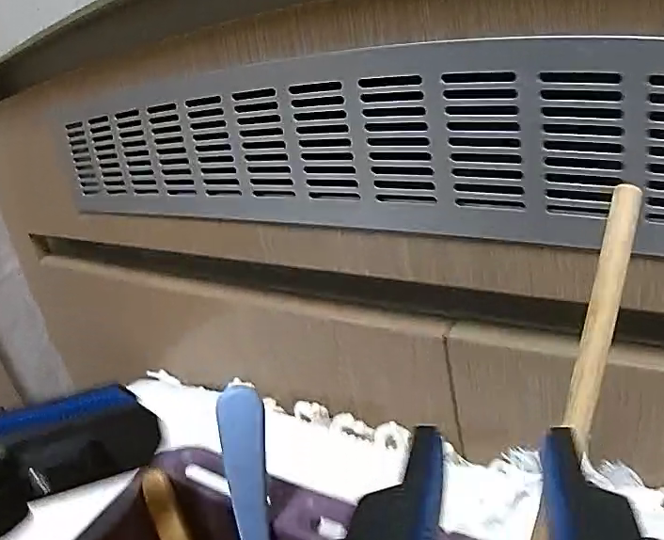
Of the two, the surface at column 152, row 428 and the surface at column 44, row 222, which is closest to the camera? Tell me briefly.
It looks like the surface at column 152, row 428 is nearer.
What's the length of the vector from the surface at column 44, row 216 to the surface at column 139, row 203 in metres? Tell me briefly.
It comes to 0.176 metres.
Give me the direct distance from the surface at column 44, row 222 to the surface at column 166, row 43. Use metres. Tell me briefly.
roughly 0.271 metres
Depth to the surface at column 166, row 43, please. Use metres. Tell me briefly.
Roughly 0.285 metres.
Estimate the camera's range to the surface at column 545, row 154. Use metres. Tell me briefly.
I'd estimate 0.193 metres.
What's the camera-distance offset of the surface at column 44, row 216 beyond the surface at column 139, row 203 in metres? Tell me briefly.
Depth difference is 0.112 metres.
